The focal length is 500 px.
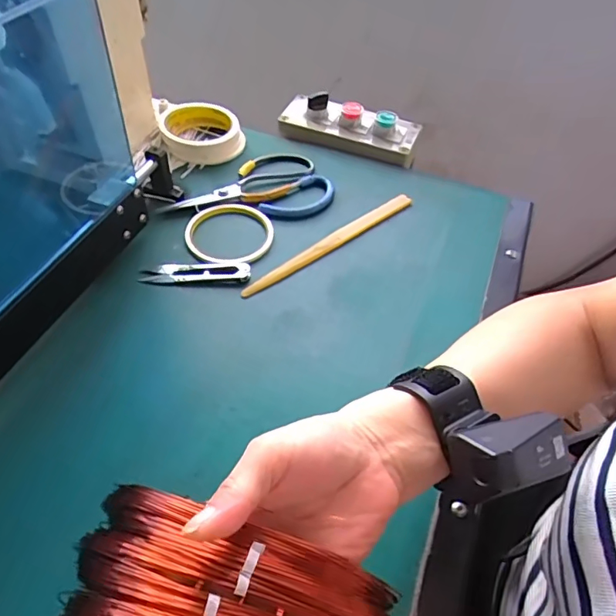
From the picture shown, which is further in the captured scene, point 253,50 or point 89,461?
point 253,50

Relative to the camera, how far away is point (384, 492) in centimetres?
24.9

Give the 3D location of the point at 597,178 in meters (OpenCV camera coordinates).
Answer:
(0.629, -0.281, 1.086)

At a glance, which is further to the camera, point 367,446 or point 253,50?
point 253,50

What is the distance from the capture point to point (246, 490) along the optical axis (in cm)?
21.9

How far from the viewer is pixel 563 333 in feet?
1.07

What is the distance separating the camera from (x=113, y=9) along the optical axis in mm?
502

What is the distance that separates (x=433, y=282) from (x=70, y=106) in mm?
412

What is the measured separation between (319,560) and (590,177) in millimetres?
1125

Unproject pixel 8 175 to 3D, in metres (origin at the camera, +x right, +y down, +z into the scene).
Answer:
(-0.327, -0.145, 0.548)

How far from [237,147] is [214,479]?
407 millimetres

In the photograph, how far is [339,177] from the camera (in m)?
0.59

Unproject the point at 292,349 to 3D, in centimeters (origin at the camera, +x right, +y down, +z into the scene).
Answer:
(-1.4, 3.7, 44.3)

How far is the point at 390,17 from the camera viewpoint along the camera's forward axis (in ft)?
2.33

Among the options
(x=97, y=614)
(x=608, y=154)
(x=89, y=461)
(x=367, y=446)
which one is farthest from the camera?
(x=608, y=154)

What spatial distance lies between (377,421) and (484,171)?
124.9 centimetres

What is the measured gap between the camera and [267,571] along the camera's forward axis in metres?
0.23

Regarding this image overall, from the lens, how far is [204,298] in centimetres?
46.5

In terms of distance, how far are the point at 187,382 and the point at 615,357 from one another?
0.31 meters

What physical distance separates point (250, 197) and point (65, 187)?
0.677 feet

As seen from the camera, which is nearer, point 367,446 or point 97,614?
point 97,614

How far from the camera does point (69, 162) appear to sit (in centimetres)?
56.0

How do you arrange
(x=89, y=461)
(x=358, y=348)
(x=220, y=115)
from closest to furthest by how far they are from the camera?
(x=89, y=461) < (x=358, y=348) < (x=220, y=115)
